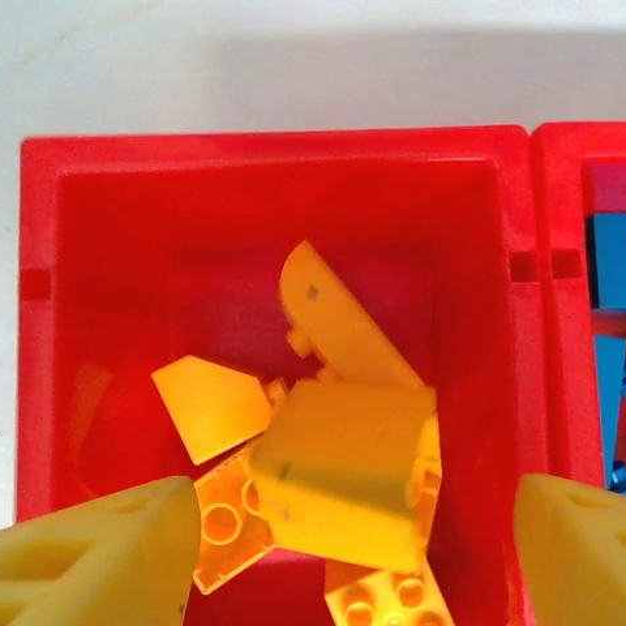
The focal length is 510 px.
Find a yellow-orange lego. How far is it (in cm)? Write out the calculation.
Location: (363, 596)
Endpoints: (325, 593), (440, 593)
Apparent size = 440 - 325 = 115 px
True size ~ 3.4 cm
Depth = focal length * true size / apparent size = 510 * 3.4 / 115 = 15.1 cm
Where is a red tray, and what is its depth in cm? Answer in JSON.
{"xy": [157, 244], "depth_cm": 17.1}
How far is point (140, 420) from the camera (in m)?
0.16
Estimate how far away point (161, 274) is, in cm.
18.5
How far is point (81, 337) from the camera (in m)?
0.13
